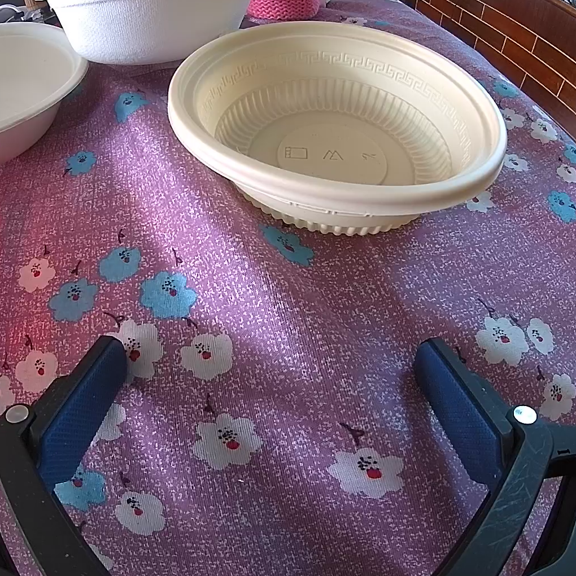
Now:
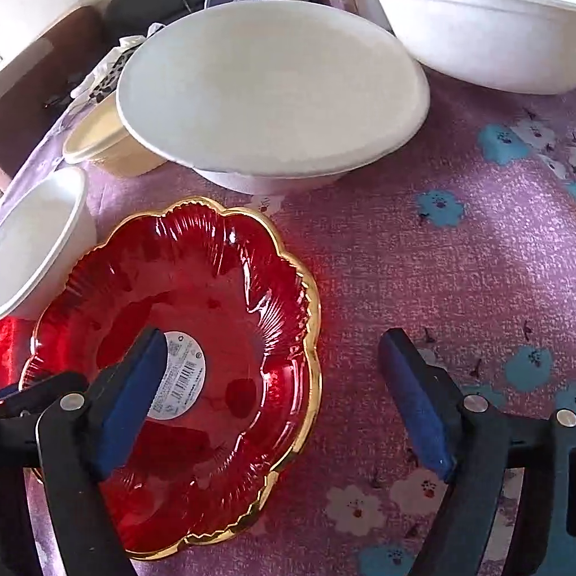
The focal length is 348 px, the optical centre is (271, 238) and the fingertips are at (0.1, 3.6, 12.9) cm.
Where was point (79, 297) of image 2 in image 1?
out of view
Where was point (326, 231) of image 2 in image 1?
[3, 193]
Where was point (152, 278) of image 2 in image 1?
out of view
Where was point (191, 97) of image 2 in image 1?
out of view
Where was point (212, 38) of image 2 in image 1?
out of view
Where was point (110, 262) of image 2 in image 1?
out of view
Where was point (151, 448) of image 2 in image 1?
out of view
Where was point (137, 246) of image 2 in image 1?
out of view
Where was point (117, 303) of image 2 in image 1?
out of view
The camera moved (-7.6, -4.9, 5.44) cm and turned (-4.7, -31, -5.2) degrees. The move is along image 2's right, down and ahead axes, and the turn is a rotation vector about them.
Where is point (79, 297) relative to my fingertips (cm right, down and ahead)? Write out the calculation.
Match in image 1: out of view, so can't triangulate
Estimated depth ≈ 16.7 cm
Right of the camera ≈ -10.4 cm
Down from the camera ≈ 3.2 cm
From the fingertips = (right, down, depth) − fingertips = (-10.4, 3.2, 16.7) − (0.1, 3.6, 12.9) = (-10.5, -0.4, 3.8) cm
Would the fingertips close on that exact spot? no
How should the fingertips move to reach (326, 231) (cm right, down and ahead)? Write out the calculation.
Match in image 1: (3, 193)
Lens distortion: too large to triangulate
Estimated depth ≈ 15.8 cm
Right of the camera = (x − centre x) × depth / focal length = (326 − 271) × 15.8 / 348 = 2.5 cm
Down from the camera = (y − centre y) × depth / focal length = (231 − 238) × 15.8 / 348 = -0.3 cm
From the fingertips = (right, down, depth) − fingertips = (2.5, -0.3, 15.8) − (0.1, 3.6, 12.9) = (2.4, -3.9, 2.9) cm
Would the fingertips close on that exact spot? no
